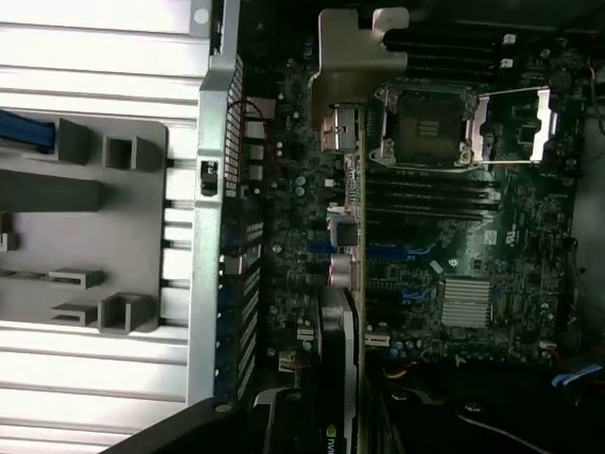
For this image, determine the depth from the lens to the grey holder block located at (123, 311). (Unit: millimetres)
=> about 406 millimeters
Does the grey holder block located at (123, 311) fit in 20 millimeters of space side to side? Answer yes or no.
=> no
